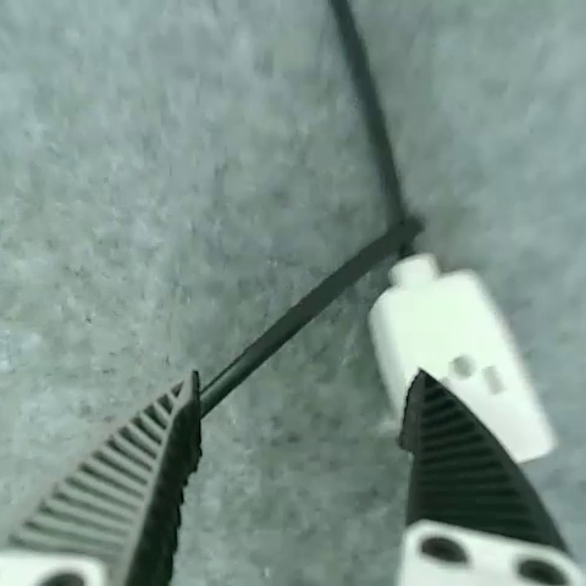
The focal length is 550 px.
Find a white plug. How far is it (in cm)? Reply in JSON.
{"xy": [438, 324], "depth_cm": 14.1}
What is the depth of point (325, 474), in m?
0.156
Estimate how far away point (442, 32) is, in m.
0.172
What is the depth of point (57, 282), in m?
0.155
